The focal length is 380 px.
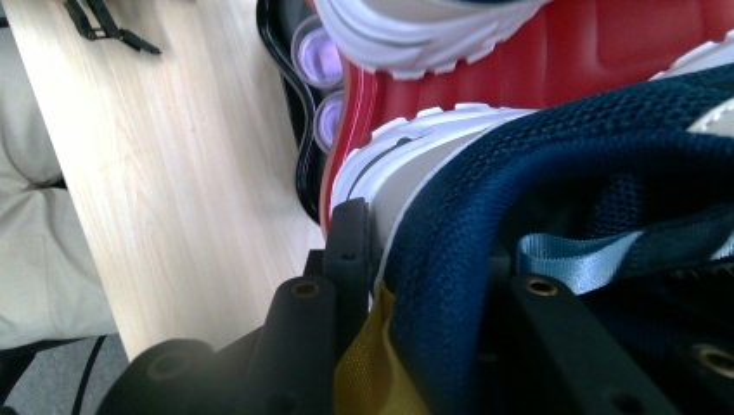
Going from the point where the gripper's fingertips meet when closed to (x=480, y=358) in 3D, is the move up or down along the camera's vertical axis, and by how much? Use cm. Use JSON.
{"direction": "down", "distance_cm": 2.2}

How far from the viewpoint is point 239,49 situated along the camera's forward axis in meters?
0.451

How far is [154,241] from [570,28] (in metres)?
0.477

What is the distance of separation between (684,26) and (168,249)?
504 millimetres

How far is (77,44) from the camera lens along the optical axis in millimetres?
414

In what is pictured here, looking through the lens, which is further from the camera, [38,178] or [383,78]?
[38,178]

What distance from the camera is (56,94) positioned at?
0.416 metres

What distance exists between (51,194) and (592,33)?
67.3cm

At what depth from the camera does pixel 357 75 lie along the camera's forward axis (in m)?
0.172

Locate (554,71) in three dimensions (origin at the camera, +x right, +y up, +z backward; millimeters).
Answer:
(78, 56, -154)

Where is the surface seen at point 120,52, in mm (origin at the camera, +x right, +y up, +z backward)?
(-280, 176, -425)

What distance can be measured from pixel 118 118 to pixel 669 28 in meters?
0.499

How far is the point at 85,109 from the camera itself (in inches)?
16.73

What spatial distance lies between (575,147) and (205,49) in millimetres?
469

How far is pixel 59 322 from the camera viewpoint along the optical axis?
0.515 meters

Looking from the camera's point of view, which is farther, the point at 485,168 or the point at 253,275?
the point at 253,275

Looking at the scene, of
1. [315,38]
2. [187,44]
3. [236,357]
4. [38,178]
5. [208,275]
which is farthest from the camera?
[38,178]

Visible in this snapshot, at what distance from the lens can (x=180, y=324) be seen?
482mm

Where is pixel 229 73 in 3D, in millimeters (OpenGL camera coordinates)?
(-166, 161, -453)

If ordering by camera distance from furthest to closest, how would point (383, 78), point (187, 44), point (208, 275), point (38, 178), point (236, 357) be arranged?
point (38, 178)
point (208, 275)
point (187, 44)
point (383, 78)
point (236, 357)

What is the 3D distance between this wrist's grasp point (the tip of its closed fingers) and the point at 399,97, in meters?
0.086

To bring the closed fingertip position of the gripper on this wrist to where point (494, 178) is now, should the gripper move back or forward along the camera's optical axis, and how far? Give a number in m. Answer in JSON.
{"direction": "back", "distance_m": 0.033}

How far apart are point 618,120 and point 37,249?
25.77 inches

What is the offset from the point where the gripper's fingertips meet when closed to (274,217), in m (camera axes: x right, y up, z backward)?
(-0.129, -0.007, -0.377)

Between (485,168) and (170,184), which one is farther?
(170,184)

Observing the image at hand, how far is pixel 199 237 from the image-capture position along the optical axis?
473mm

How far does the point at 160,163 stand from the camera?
1.479ft
